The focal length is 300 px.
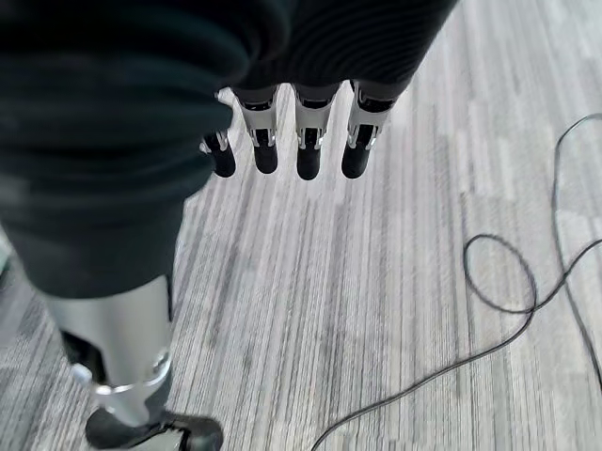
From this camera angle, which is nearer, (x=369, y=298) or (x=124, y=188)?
(x=124, y=188)

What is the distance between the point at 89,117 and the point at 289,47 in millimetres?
49

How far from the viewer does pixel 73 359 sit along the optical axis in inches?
2.67

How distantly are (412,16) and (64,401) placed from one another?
0.540 metres

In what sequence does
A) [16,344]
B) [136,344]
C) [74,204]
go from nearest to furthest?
[74,204] → [136,344] → [16,344]

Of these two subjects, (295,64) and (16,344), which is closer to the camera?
(295,64)

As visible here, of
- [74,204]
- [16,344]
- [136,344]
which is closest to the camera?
[74,204]

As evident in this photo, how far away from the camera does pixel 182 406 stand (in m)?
0.413

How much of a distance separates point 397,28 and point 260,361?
44.5cm

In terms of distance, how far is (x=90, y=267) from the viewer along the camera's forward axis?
0.183ft

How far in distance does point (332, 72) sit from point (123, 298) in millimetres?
77

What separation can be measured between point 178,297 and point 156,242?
0.438m

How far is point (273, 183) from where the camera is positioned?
1.791 ft

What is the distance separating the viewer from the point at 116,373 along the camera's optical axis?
0.070 metres

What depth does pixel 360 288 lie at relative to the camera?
0.498 m

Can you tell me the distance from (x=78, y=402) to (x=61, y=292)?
1.537ft

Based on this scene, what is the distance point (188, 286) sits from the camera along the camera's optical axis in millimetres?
471

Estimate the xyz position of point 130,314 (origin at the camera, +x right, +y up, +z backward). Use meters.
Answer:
(-0.034, -0.016, -0.065)

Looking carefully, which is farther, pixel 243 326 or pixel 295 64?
pixel 243 326

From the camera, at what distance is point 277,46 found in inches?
2.57

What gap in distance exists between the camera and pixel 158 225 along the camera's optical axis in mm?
60

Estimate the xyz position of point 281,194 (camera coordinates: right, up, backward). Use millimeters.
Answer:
(-9, 81, -540)

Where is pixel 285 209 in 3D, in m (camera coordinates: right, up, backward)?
(-0.002, 0.055, -0.530)
